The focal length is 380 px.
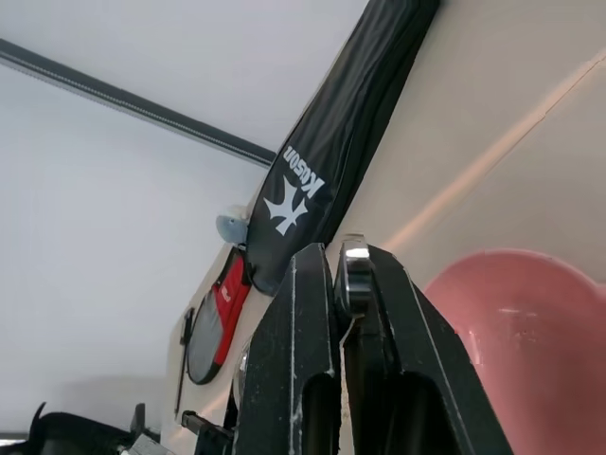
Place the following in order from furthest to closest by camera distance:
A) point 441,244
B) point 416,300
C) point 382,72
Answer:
point 382,72 > point 441,244 > point 416,300

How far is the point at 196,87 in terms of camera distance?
0.772 metres

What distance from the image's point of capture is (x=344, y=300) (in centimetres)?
6.8

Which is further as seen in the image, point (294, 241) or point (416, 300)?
point (294, 241)

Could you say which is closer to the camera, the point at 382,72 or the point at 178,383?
the point at 382,72

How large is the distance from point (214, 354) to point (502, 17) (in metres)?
0.592

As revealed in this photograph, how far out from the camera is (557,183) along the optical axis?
0.234m

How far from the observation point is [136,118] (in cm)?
81.1

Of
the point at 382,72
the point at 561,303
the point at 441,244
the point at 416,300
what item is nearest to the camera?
the point at 416,300

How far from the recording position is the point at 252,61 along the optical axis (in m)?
0.747

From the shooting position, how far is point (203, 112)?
0.809 metres

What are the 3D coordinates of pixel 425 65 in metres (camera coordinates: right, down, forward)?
(0.130, -0.166, 0.384)

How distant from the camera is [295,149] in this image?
543 millimetres

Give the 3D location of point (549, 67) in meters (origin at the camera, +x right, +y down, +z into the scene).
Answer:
(0.179, -0.114, 0.265)

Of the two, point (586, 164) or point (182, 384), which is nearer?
point (586, 164)

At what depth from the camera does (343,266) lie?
2.78 inches

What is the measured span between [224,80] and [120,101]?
8.71 inches

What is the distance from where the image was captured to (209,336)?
2.211ft

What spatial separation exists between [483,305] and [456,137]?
15.7cm

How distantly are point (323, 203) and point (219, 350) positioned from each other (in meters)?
0.339

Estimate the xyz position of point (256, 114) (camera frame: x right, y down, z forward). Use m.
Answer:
(-0.096, -0.247, 0.821)

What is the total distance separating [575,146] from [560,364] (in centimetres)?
13.5

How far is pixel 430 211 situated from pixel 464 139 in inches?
2.61
